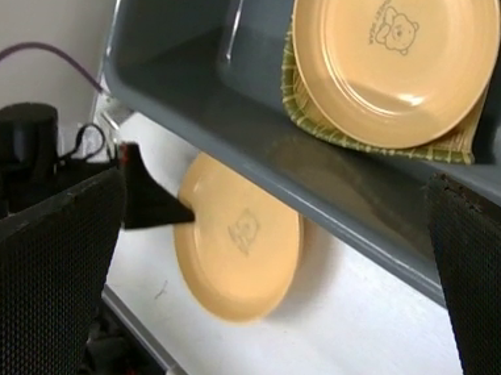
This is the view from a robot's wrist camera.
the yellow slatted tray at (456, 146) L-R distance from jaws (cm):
13 right
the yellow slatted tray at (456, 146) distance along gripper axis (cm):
16
